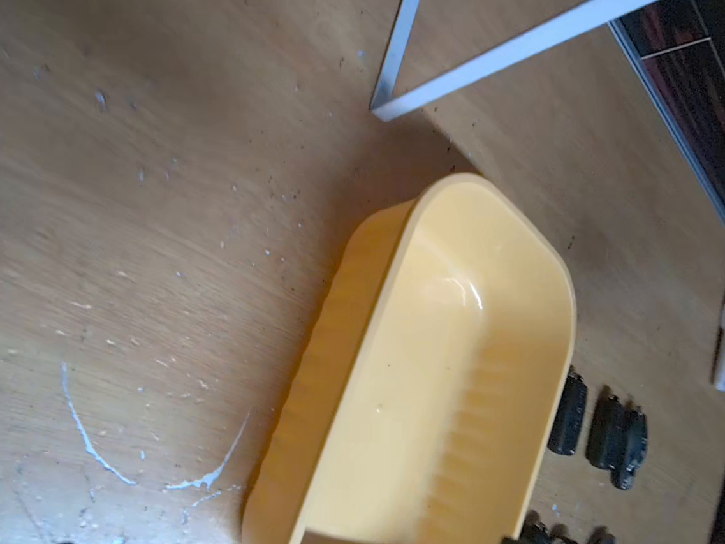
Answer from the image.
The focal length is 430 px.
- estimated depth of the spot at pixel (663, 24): 48.9 centimeters
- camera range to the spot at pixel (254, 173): 23.4 centimeters
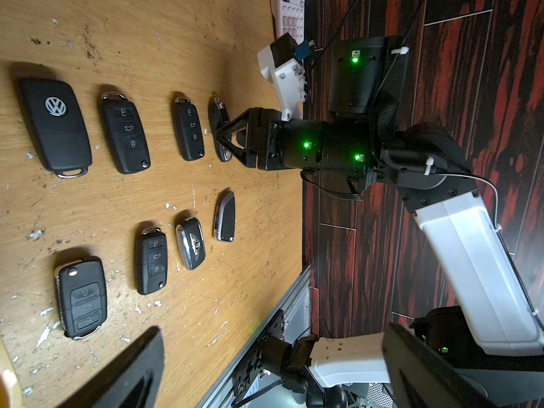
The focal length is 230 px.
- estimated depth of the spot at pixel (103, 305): 21.7 centimeters
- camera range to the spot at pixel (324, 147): 24.8 centimeters
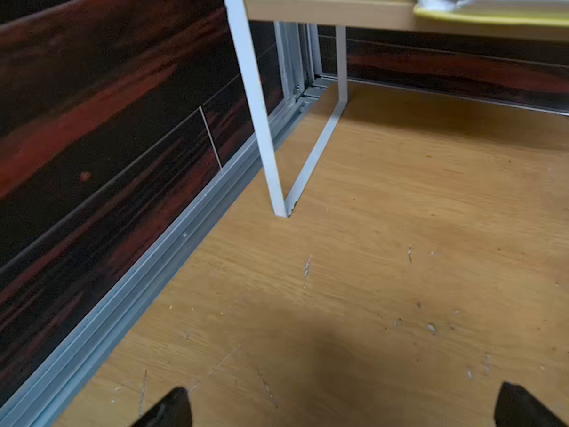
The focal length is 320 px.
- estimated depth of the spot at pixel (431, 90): 43.3 centimeters
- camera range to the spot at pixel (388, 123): 38.2 centimeters
